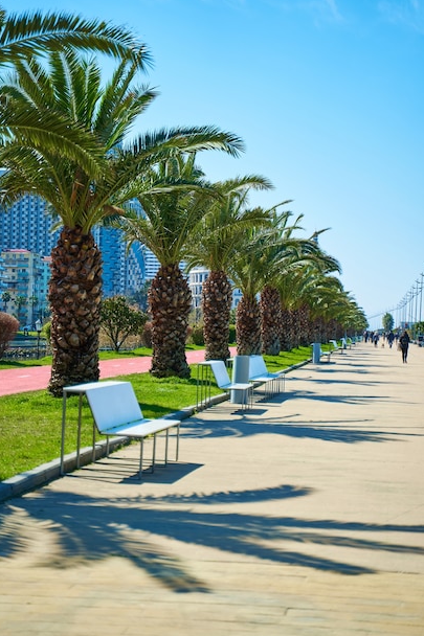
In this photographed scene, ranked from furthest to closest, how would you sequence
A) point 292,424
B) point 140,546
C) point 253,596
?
point 292,424, point 140,546, point 253,596

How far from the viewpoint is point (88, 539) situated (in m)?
6.22

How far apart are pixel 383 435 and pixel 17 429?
5546 millimetres

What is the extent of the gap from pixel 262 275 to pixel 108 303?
8087mm

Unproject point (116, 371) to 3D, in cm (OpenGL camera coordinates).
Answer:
(-292, -165, -2587)

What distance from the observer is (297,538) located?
6378 millimetres

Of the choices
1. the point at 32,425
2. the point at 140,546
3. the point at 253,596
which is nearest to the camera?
the point at 253,596

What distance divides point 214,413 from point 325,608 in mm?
11030

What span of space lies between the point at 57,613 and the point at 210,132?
1334 centimetres

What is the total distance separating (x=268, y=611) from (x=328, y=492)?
370cm

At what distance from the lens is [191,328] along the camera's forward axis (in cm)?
5497

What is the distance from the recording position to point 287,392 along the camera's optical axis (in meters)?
21.8

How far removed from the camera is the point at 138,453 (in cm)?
1072

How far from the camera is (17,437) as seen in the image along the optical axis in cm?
1069

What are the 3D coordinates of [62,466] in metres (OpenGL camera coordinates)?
(-1.57, -1.56, -8.87)

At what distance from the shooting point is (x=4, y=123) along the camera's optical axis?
10095 millimetres

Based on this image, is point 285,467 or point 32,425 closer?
point 285,467

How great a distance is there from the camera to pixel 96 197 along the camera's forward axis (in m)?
15.8

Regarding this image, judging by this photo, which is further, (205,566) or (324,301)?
(324,301)

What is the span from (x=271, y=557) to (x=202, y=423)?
8306 mm

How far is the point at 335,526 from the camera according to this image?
6.80 meters

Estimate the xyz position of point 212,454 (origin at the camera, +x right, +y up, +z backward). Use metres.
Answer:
(0.00, -1.72, -10.62)

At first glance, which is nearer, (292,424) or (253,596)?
(253,596)
